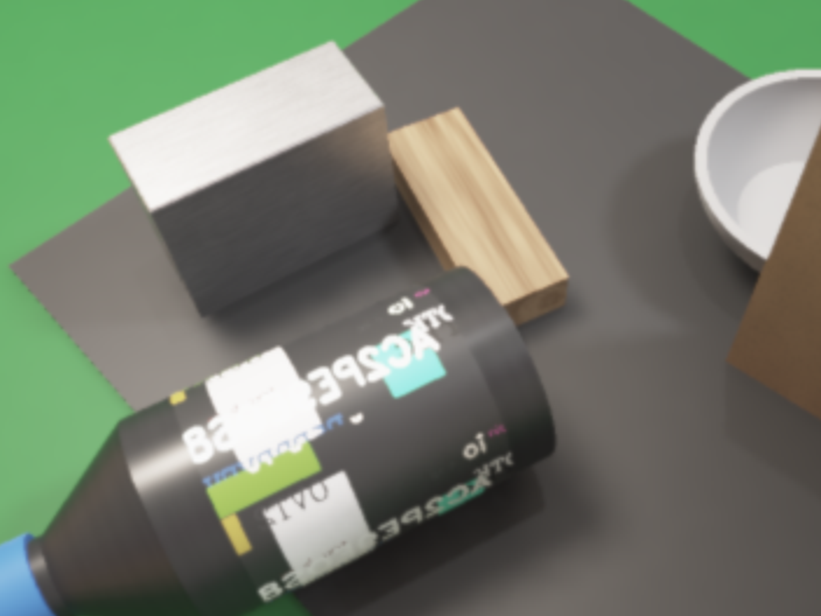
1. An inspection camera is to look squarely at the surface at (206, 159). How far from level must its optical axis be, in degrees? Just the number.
90
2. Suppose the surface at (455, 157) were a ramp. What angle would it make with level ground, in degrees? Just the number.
0
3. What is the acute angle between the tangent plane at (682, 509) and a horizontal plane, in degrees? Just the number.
0
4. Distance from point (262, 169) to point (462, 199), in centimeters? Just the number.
8
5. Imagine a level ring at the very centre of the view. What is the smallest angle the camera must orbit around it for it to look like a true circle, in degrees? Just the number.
33
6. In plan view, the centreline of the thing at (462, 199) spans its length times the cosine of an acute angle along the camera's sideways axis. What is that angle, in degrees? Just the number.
66
